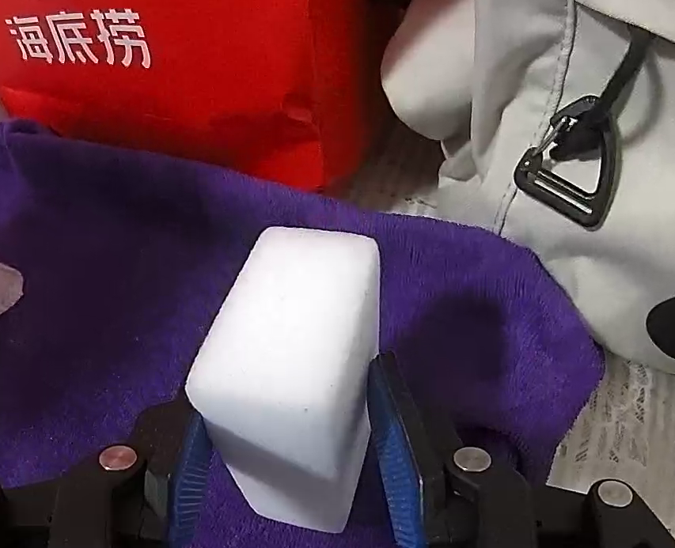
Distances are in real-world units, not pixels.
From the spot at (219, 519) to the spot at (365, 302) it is 3.9 inches.
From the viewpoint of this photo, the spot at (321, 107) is 6.9 inches away.
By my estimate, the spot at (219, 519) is 5.7 inches from the camera.
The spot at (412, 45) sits 6.6 inches from the camera.
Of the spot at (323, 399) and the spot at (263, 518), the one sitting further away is the spot at (263, 518).
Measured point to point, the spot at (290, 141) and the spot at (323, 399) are 4.9 inches apart.
